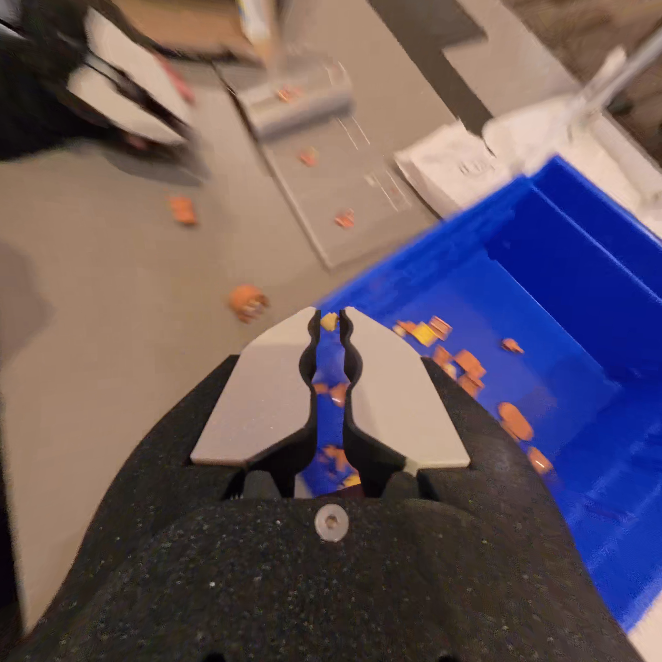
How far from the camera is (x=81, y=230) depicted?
0.985 feet

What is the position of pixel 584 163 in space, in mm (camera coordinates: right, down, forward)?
(300, -198, 328)

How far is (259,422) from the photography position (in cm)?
7.2

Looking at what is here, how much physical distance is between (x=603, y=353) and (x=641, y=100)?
2.282 m

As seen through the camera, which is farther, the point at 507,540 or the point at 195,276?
the point at 195,276

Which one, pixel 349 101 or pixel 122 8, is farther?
pixel 122 8

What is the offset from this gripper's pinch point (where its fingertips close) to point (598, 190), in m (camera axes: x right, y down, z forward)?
(0.195, -0.093, 0.058)

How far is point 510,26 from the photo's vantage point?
411 millimetres

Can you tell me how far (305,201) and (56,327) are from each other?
281 millimetres

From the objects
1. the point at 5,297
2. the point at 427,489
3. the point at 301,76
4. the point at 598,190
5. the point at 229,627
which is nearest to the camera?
the point at 229,627

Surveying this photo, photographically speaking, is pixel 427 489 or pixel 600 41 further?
pixel 600 41

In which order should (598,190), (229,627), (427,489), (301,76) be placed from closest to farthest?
1. (229,627)
2. (427,489)
3. (598,190)
4. (301,76)

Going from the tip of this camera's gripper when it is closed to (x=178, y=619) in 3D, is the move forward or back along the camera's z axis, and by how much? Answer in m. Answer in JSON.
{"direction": "back", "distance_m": 0.105}

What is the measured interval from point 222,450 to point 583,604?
7.0cm

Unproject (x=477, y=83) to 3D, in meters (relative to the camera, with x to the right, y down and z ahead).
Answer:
(0.198, -0.335, 0.376)

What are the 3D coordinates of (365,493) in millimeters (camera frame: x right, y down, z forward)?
(28, 130, 222)

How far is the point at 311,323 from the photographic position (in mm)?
113

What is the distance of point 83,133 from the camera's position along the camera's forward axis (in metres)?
0.333

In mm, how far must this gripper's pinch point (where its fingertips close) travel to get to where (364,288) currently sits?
53

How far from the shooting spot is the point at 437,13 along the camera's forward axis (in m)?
0.414

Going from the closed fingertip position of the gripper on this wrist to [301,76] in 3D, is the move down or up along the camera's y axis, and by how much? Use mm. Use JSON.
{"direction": "up", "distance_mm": 279}

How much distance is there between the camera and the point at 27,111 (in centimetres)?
29.6

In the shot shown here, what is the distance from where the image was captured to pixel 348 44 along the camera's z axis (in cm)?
39.1

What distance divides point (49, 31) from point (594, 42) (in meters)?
2.741

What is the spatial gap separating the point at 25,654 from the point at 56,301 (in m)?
0.340

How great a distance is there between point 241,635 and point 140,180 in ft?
1.346

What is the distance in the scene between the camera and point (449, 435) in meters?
0.070
